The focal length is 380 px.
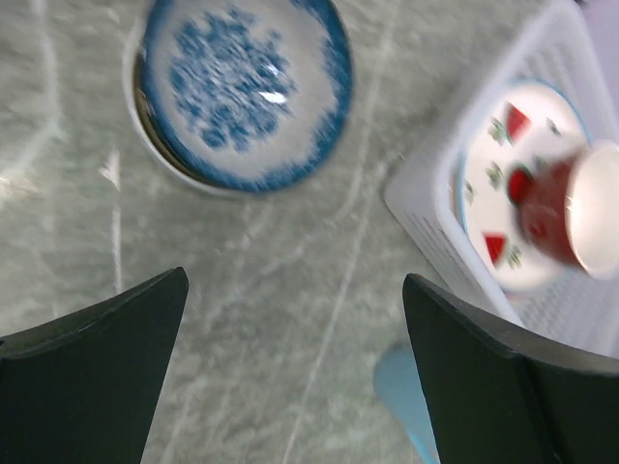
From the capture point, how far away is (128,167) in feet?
0.816

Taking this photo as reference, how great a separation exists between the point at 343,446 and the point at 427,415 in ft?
0.325

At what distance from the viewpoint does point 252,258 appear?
30.0cm

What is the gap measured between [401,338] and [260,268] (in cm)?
18.2

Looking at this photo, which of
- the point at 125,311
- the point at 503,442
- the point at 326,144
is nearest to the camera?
the point at 503,442

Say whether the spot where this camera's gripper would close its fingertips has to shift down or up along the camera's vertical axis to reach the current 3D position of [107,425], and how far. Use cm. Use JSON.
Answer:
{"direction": "down", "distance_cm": 3.0}

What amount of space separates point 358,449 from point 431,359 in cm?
31.1

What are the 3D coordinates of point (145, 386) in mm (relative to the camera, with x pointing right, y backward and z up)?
(-49, -113, -46)

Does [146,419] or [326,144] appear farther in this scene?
[326,144]

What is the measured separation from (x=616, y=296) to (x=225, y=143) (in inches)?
19.25

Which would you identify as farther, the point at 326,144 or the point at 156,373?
the point at 326,144

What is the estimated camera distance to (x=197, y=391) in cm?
28.3

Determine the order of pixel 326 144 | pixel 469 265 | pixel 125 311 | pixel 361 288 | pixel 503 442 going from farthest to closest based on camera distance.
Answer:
pixel 361 288 > pixel 469 265 > pixel 326 144 > pixel 125 311 > pixel 503 442

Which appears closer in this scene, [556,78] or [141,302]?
[141,302]

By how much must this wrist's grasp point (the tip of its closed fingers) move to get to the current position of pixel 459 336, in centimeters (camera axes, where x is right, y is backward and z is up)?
(4.3, 5.7, -0.8)

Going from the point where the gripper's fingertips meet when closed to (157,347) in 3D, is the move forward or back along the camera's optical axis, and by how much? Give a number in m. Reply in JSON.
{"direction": "back", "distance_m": 0.028}

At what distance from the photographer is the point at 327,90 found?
231 mm

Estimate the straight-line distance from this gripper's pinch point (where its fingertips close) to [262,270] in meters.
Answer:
0.159

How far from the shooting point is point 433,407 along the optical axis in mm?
112

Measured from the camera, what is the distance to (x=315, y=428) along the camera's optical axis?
1.123ft

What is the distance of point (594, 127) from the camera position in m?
0.402

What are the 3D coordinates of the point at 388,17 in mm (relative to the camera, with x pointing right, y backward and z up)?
(76, -358, 207)

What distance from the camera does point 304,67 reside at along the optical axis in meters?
0.234

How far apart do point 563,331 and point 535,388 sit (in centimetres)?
48.1

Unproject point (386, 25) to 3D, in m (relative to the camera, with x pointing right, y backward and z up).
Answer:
(0.074, -0.358, 0.199)

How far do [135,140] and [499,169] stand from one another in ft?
1.026

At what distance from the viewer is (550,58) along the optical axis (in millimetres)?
372
